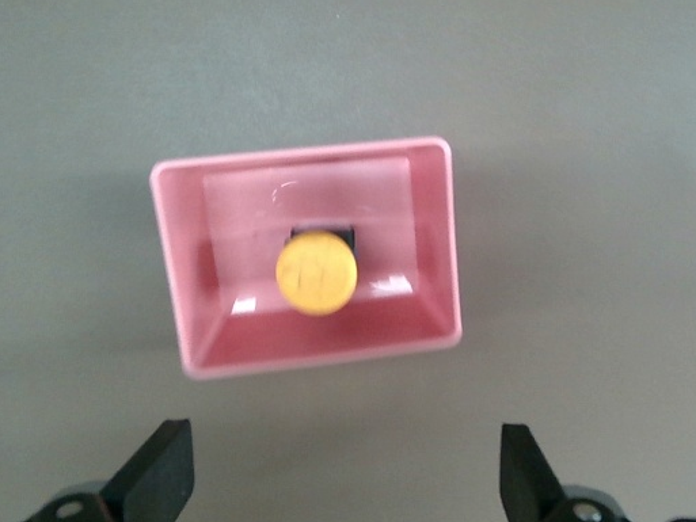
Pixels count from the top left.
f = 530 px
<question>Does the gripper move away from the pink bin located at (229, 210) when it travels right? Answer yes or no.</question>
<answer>Yes.</answer>
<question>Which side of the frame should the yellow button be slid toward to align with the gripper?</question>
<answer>Right.</answer>
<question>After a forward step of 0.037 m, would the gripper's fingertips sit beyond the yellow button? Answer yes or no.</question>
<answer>No.</answer>
